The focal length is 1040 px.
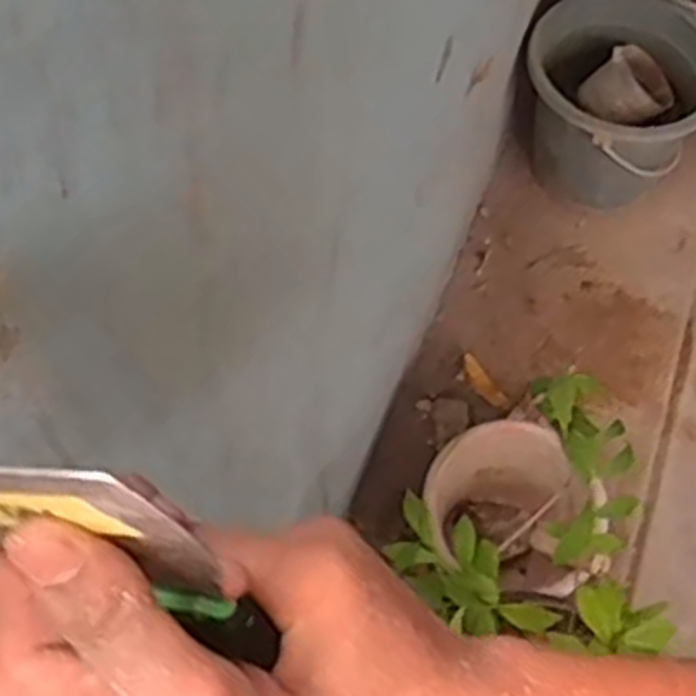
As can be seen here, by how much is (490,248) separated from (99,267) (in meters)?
1.44

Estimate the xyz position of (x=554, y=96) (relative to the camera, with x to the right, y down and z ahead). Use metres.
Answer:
(0.331, -0.403, 1.619)

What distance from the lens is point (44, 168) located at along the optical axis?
36.3cm

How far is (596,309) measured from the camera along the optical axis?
1.76 meters

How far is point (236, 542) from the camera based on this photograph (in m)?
0.34

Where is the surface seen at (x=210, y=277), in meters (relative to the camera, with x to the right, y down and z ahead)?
(-0.072, -0.039, 0.564)

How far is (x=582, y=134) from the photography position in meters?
1.61

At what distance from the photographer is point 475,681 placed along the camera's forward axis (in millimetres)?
360

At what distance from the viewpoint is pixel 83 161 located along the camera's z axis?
0.39 metres

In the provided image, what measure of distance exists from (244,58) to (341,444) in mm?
674

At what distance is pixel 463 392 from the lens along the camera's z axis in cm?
164.7

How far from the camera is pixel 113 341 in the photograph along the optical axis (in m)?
0.46

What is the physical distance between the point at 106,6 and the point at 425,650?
24.4cm

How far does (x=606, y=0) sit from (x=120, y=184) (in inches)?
60.20

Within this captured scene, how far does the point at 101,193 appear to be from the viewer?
1.347 ft

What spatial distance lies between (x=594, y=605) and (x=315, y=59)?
2.055ft

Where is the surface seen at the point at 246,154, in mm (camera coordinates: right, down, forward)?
(-52, -101, 542)
